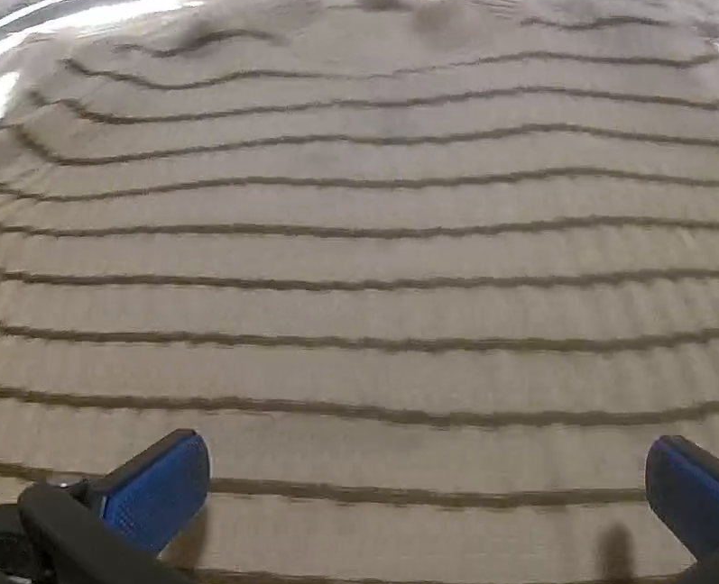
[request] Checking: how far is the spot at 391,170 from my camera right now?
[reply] 26.6 centimetres
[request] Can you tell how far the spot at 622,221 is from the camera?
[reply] 24.1 centimetres
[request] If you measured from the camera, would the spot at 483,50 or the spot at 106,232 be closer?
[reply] The spot at 106,232
